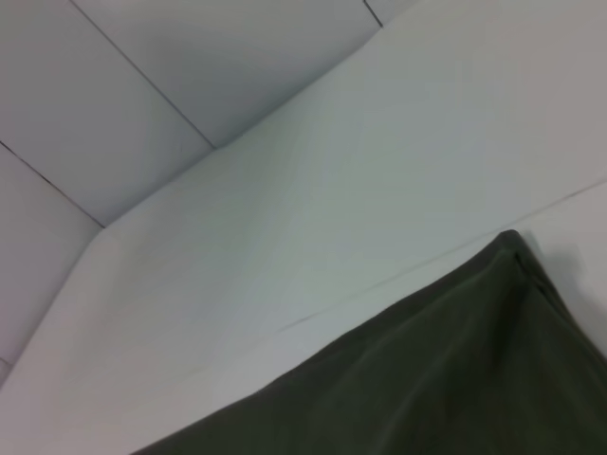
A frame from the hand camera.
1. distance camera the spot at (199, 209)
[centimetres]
The camera is 94.6 cm from the spot at (199, 209).
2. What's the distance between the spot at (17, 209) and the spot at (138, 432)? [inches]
The distance is about 30.7 in.
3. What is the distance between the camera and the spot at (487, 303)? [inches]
15.1 in.
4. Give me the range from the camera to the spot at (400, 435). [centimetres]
Maybe 35.8 cm.
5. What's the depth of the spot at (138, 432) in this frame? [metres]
Its depth is about 0.580 m.
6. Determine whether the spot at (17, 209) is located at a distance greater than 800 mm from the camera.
Yep
